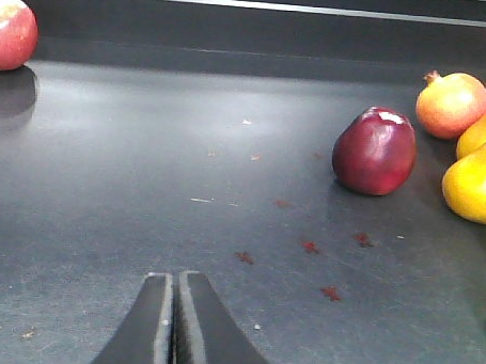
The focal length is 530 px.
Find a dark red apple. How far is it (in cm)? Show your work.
Position in the image: (374, 152)
Edges: (359, 191), (392, 110)
Size in pixels = sqrt((392 - 359)^2 + (191 - 110)^2) = 87 px
True size: about 8.5 cm
Depth = focal length * true size / size in pixels = 530 * 8.5 / 87 = 51.8 cm
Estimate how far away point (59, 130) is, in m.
0.59
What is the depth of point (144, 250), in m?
0.45
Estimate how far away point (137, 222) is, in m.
0.48
